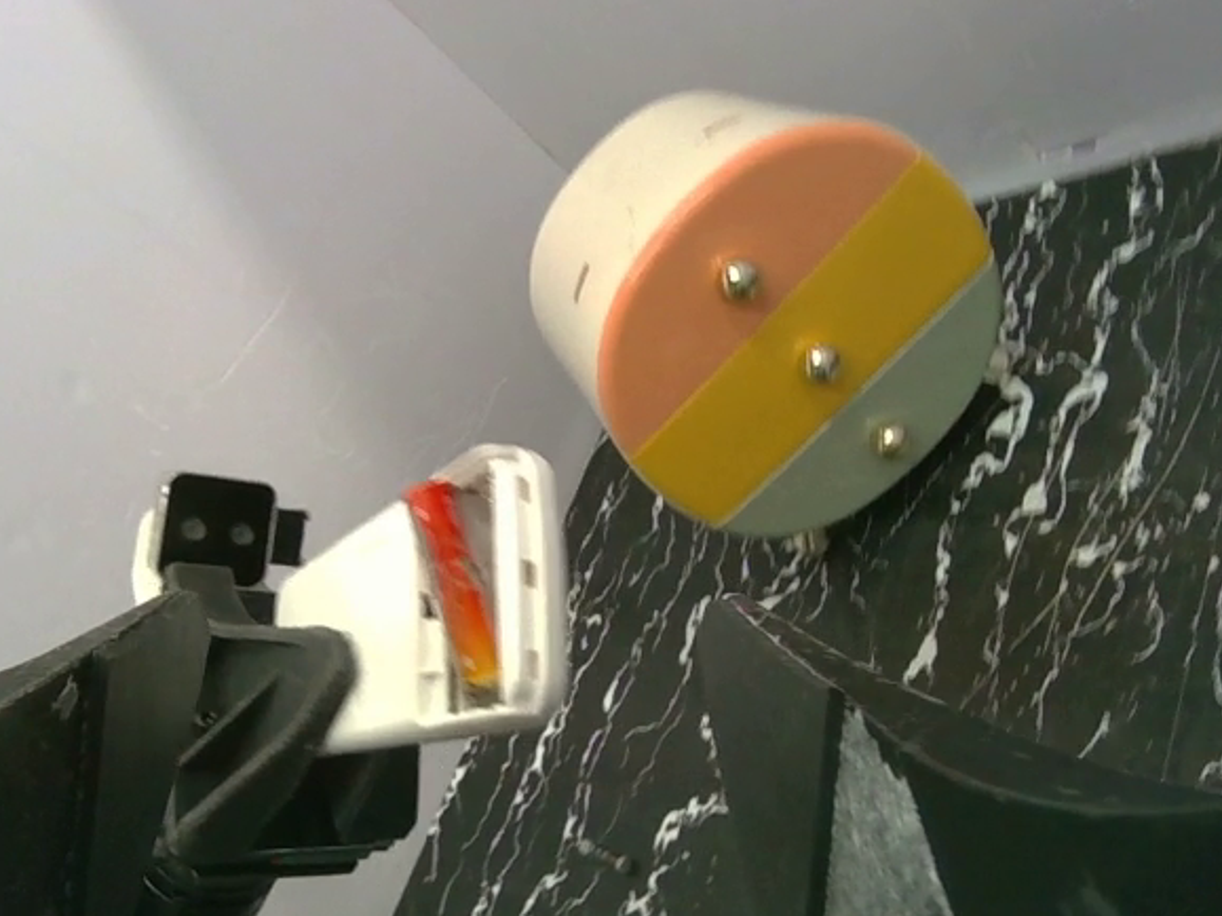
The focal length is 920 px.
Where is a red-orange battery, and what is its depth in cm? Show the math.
Location: (459, 573)
Opposite edges: (429, 483), (489, 693)
Size in pixels = sqrt((489 - 429)^2 + (693 - 483)^2) = 218 px
True size: about 4.3 cm
Depth = focal length * true size / size in pixels = 920 * 4.3 / 218 = 18.1 cm
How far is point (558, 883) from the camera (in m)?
0.639
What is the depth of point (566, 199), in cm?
58.7
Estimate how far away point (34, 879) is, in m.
0.094
